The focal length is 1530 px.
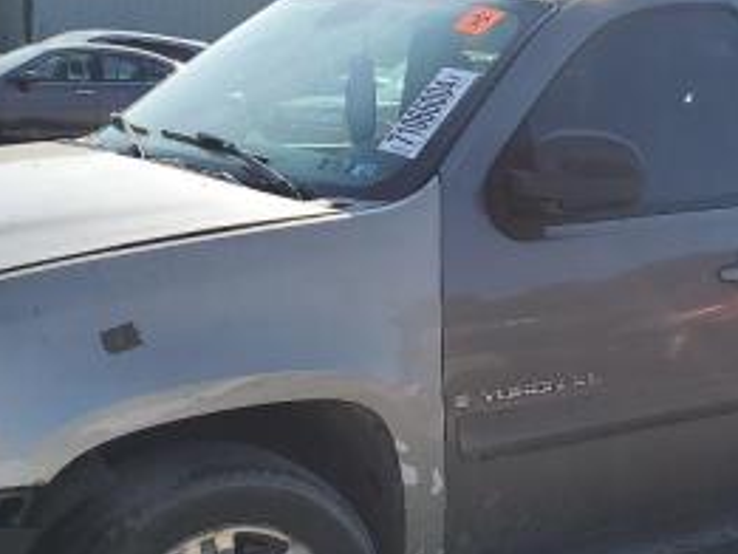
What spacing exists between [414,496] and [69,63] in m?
14.8

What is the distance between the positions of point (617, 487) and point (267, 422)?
0.99 meters

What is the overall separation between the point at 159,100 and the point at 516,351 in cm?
152

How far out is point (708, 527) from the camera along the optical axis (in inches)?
166

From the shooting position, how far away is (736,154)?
13.4 ft

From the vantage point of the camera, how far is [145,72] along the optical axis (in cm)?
1764

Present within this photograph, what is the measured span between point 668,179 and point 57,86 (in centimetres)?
1430

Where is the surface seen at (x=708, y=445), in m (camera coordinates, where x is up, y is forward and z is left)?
(-0.45, 4.01, -0.90)

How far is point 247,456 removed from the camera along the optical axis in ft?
10.6

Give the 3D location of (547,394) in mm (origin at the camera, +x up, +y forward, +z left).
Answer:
(-282, 3643, -428)

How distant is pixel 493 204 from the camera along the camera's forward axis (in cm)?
358

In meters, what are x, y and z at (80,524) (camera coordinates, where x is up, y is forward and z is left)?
(-0.49, 3.03, 0.57)

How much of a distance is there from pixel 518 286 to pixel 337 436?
552 millimetres

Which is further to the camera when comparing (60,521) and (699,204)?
(699,204)

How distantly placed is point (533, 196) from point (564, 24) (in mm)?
549

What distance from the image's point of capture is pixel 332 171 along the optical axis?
370 centimetres

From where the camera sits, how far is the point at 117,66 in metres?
17.6

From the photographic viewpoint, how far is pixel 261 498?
10.5 ft

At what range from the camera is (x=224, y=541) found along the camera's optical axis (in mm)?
3189

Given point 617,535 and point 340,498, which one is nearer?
point 340,498

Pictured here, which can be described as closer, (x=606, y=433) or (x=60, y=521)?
(x=60, y=521)
